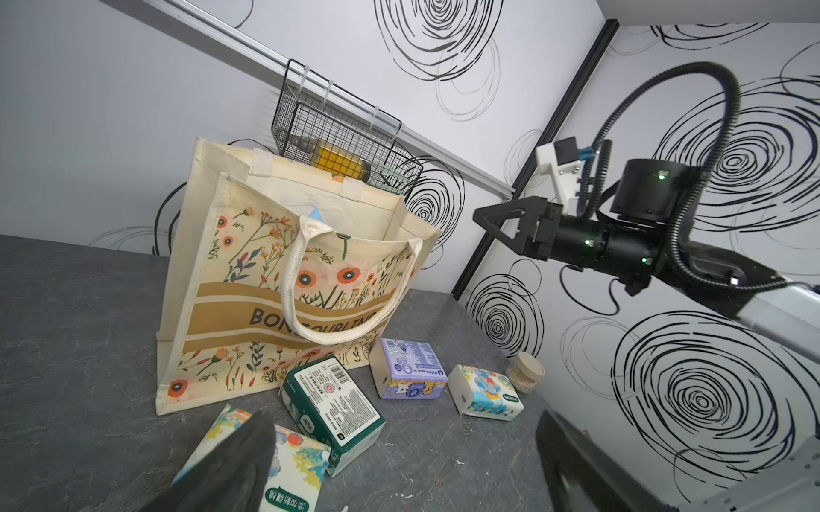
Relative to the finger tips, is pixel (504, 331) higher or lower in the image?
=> higher
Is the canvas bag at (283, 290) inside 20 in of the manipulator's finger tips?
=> yep
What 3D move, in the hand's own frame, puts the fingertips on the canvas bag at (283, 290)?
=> 5.2 in to the left, 3.1 in down, 7.8 in forward
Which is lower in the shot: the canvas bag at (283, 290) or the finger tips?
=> the finger tips
